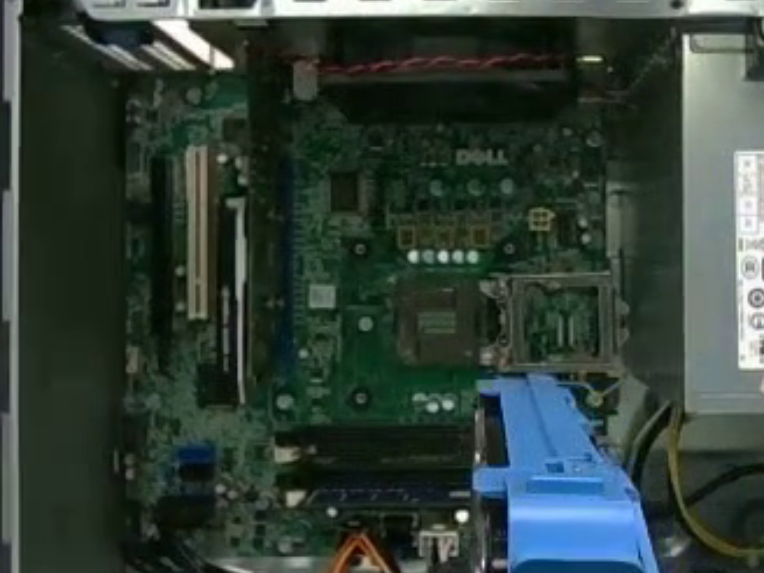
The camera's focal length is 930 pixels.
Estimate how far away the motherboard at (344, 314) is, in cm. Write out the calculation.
Actual size ≈ 24.6 cm
Endpoints: (126, 311), (620, 318)
Size in the image = √((620 − 126)² + (318 − 311)²) = 494 px
Depth = focal length × actual size / size in the image = 930 × 24.6 / 494 = 46.3 cm
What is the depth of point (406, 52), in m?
0.326
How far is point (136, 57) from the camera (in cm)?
42.8
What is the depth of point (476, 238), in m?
0.461
